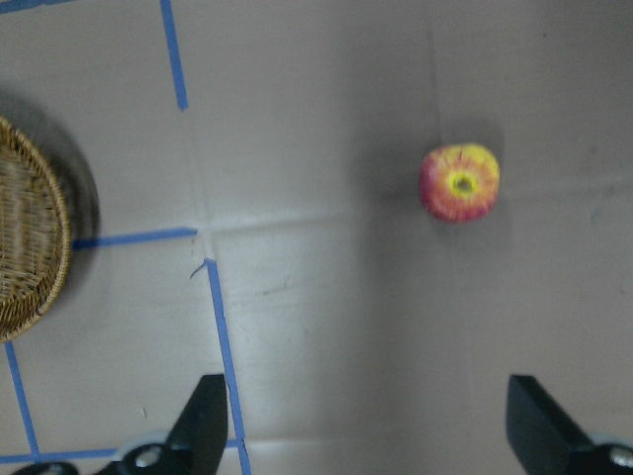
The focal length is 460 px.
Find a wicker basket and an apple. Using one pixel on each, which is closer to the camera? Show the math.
Wicker basket: at (34, 213), depth ≈ 45.6 cm
Apple: at (458, 182), depth ≈ 36.7 cm
Depths: 36.7 < 45.6
Closer to the camera: apple
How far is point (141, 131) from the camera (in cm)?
44.1
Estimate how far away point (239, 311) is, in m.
0.464
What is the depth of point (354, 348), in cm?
46.2
